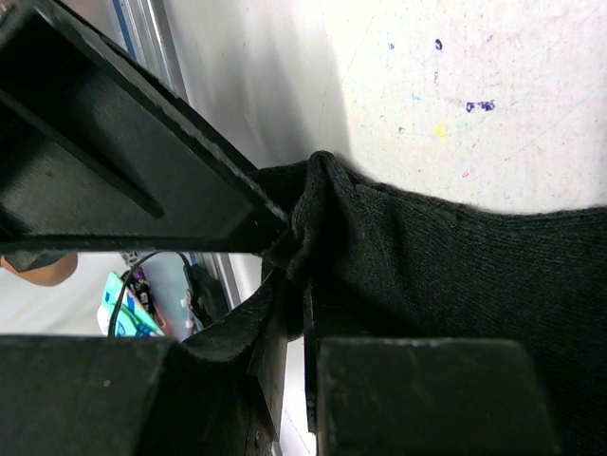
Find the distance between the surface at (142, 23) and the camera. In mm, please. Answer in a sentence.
Looking through the camera, the surface at (142, 23) is about 226 mm away.

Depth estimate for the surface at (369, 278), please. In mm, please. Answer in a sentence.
Looking through the camera, the surface at (369, 278) is about 118 mm away.

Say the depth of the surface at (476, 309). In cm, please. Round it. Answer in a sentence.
The camera sees the surface at (476, 309) at a depth of 9 cm.

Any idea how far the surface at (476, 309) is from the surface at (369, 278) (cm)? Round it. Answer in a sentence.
A string stretched from the surface at (476, 309) to the surface at (369, 278) would measure 4 cm.

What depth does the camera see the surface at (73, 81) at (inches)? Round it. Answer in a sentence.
The surface at (73, 81) appears at a camera distance of 4 in.

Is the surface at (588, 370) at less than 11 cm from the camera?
yes

